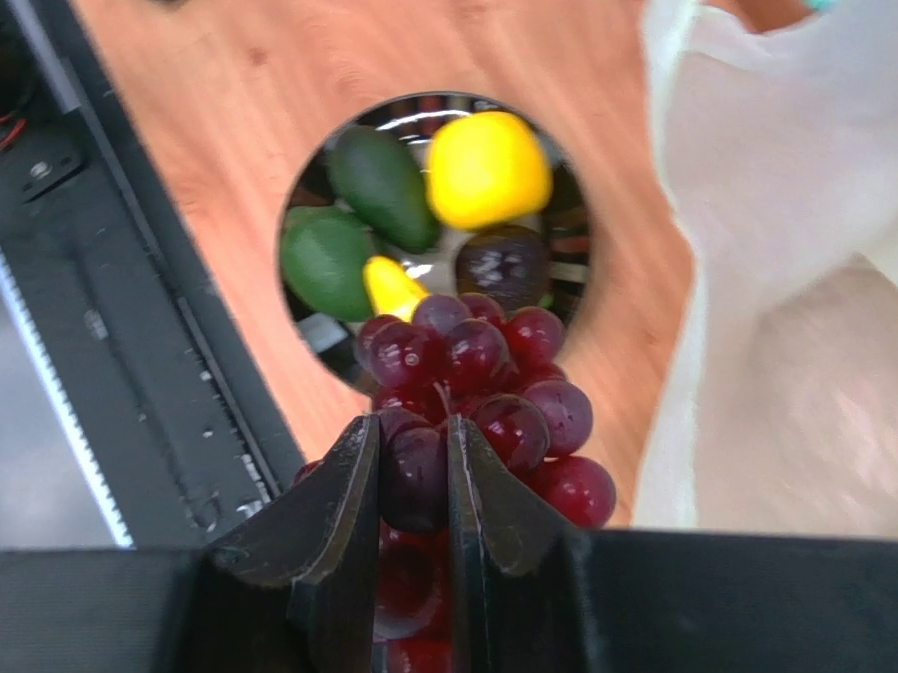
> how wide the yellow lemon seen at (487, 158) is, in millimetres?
78 mm
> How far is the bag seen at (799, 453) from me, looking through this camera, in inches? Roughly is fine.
17 in
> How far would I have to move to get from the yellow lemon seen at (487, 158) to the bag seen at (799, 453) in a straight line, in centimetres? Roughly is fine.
28 cm
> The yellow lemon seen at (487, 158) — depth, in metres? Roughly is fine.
0.40 m
